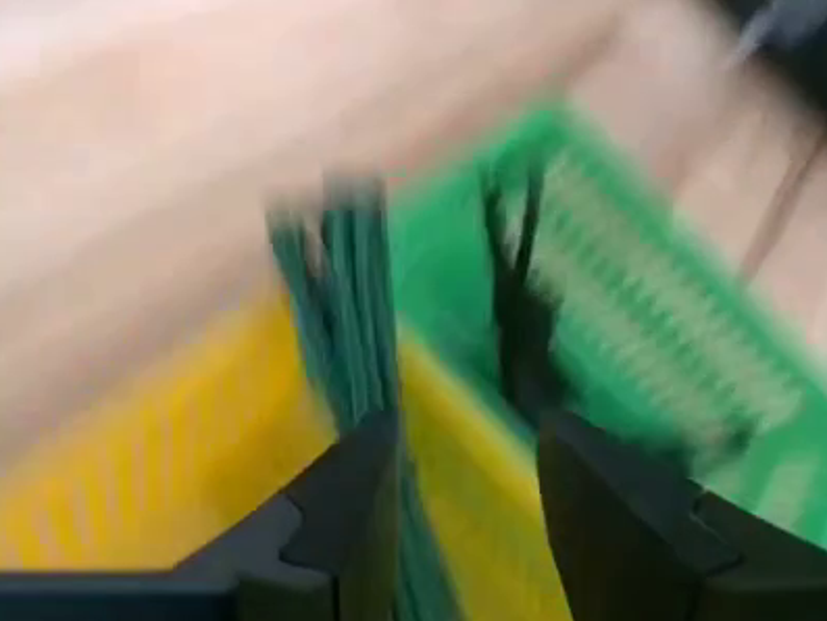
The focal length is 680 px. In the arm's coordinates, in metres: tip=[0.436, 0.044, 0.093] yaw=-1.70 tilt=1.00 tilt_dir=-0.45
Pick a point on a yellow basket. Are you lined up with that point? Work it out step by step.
Yellow basket: pixel (140, 484)
Where the gripper would land if lowered straight down: (295, 567)
Offset right in the image ≈ -0.044 m
Offset up in the image ≈ 0.007 m
Image right, in the arm's axes = (cos(yaw), sin(yaw)) = (cos(-1.70), sin(-1.70)) = (-0.129, -0.992)
Image up, in the arm's axes = (-sin(yaw), cos(yaw)) = (0.992, -0.129)
Move = offset right · image right + offset up · image up = -0.044 · (-0.129, -0.992) + 0.007 · (0.992, -0.129) = (0.013, 0.043) m
Goal = tip + move = (0.436, 0.044) + (0.013, 0.043) = (0.449, 0.087) m
Length of the move = √(0.013² + 0.043²) = 0.045 m
Lined up (within 0.02 m)? 0.045 ≥ 0.02, so no
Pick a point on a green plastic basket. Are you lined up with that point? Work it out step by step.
Green plastic basket: pixel (682, 359)
Where the gripper would land if lowered straight down: (295, 567)
Offset right in the image ≈ 0.124 m
Offset up in the image ≈ 0.078 m
Image right, in the arm's axes = (cos(yaw), sin(yaw)) = (cos(-1.70), sin(-1.70)) = (-0.129, -0.992)
Image up, in the arm's axes = (-sin(yaw), cos(yaw)) = (0.992, -0.129)
Move = offset right · image right + offset up · image up = 0.124 · (-0.129, -0.992) + 0.078 · (0.992, -0.129) = (0.061, -0.133) m
Goal = tip + move = (0.436, 0.044) + (0.061, -0.133) = (0.497, -0.089) m
Length of the move = √(0.061² + (-0.133)²) = 0.146 m
Lined up (within 0.02 m)? 0.146 ≥ 0.02, so no
